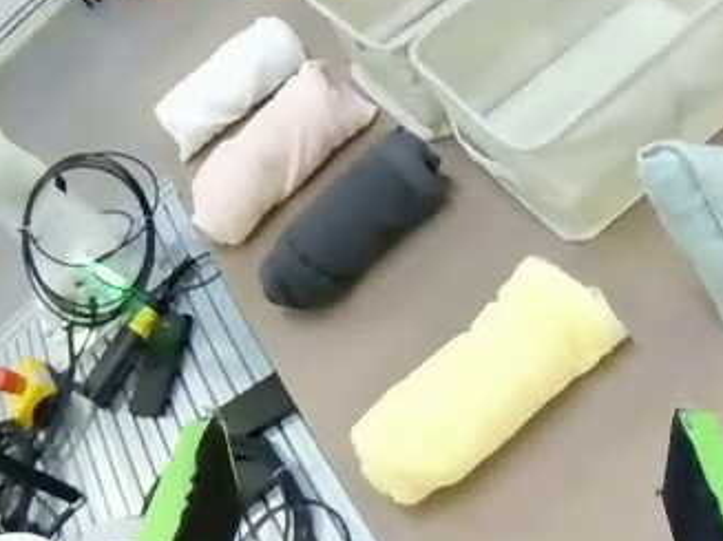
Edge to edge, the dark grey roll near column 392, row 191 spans 8.1 centimeters.
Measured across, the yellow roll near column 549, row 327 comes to 8.5 centimeters.
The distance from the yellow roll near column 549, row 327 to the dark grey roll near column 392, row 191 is 23.5 centimeters.
